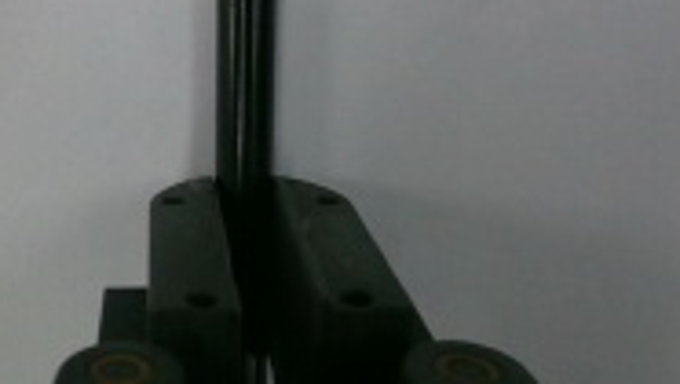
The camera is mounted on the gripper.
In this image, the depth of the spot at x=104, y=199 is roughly 111 mm.
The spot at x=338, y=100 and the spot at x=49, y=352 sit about 57 mm from each other.
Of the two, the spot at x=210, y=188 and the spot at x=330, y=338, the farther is the spot at x=210, y=188.
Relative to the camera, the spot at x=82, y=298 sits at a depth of 114 mm.
